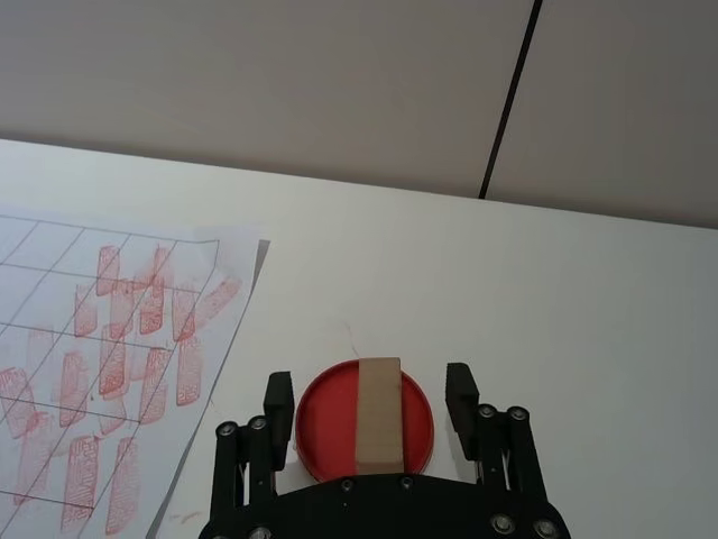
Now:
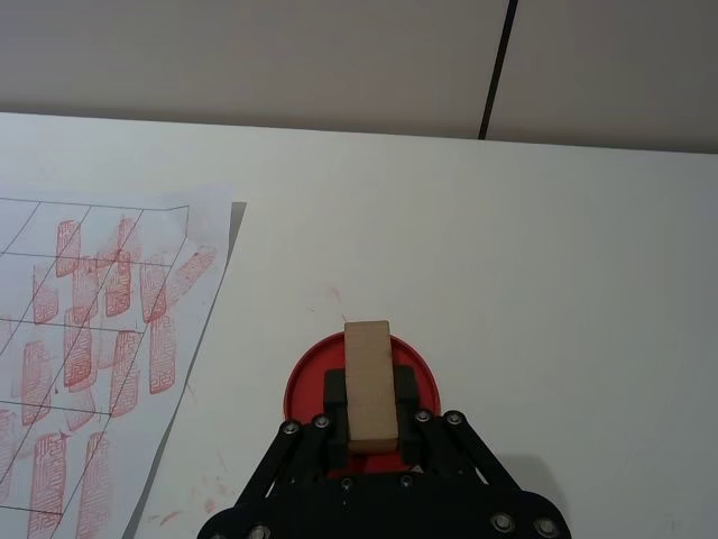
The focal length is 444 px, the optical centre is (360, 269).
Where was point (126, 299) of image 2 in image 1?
[158, 319]
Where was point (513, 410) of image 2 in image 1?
hidden
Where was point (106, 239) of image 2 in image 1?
[142, 265]
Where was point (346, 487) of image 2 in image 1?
on the gripper
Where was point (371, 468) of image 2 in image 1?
hidden
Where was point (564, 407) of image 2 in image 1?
hidden
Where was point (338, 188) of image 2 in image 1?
[351, 234]
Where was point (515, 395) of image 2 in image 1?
hidden
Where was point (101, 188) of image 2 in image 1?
[140, 219]
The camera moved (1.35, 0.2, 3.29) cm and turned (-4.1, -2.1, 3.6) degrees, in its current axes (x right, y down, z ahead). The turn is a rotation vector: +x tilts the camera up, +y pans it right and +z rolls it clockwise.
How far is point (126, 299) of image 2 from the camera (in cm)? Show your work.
Same point in image 1: (158, 319)
Lens distortion: small
Without the rotation = (158, 319) rotated by (4.1, 2.1, -3.6) degrees = (181, 298)
Parallax in x = 181 - 126 = 55 px
Pixels from centre = 181 - 360 = -179 px
Depth = (focal length * move right - pixels from centre * move ahead) / parallax = (444 * 1.35 - (-179) * 3.29) / 55 = (599.4 - (-588.91)) / 55 = 1188.31 / 55 = 21.6 cm
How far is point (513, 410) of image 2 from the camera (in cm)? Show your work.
Same point in image 1: hidden, so can't triangulate
Estimated depth ~ 18.9 cm
